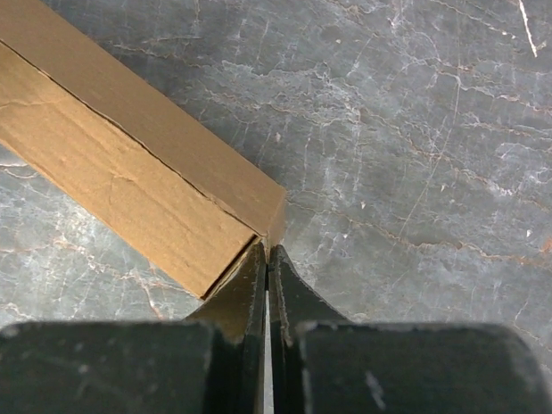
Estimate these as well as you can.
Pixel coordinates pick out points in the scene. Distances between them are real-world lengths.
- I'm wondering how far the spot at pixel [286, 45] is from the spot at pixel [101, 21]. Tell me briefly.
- That's roughly 11.8 centimetres.
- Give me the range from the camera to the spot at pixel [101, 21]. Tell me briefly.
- About 24.0 centimetres from the camera.
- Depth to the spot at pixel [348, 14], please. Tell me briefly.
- Roughly 25.2 centimetres from the viewpoint.
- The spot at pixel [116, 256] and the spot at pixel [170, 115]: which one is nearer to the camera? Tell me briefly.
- Going with the spot at pixel [170, 115].
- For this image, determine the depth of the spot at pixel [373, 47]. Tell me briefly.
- Approximately 25.5 centimetres.
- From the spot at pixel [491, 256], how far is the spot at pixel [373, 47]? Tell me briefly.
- Approximately 16.7 centimetres.
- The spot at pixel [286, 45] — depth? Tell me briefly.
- Roughly 25.0 centimetres.
